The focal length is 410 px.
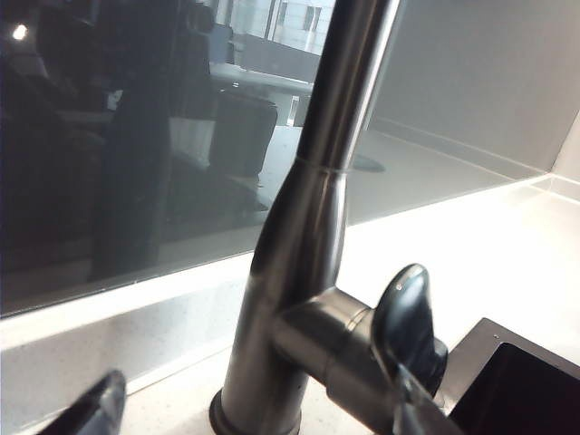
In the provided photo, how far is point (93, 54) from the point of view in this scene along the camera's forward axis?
16.7 centimetres

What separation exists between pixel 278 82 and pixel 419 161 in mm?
279

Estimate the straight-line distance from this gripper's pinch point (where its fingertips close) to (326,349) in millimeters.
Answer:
74

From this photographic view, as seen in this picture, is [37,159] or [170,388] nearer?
[37,159]

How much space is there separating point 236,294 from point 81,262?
3.68 inches

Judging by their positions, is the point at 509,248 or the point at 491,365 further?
the point at 509,248

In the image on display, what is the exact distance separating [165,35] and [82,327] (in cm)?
13.7

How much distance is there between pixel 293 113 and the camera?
27.2 cm

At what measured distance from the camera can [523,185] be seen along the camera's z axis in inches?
37.06

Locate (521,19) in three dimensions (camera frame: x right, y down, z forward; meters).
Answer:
(0.302, -0.269, 0.556)

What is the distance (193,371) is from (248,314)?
0.265ft

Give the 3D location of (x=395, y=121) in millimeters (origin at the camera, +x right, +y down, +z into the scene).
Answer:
(95, -95, 402)

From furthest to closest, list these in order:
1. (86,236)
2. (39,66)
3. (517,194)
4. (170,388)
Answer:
(517,194) > (170,388) > (86,236) > (39,66)

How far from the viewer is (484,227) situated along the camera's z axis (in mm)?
721

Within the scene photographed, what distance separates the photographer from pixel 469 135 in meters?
0.576

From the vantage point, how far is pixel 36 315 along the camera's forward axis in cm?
18.0

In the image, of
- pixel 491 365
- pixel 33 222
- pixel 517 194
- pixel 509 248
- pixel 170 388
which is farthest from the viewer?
pixel 517 194

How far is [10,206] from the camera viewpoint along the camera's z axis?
166 millimetres

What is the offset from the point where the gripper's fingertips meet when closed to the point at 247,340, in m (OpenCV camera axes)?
(-0.014, 0.018, 0.095)

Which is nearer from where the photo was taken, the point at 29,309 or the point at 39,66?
the point at 39,66

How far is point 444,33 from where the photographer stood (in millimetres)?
408

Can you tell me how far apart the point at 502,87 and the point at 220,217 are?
20.59 inches

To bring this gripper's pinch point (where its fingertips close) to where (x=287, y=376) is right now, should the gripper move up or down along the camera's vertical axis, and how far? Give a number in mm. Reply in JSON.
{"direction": "down", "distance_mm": 34}

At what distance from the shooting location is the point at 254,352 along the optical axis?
0.188 metres

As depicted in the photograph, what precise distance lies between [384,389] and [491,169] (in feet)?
2.199

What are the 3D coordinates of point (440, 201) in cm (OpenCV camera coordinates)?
(20.5, -2.4, 58.9)

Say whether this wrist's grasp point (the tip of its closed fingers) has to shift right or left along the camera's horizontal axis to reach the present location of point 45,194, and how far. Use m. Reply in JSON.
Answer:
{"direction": "left", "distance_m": 0.097}
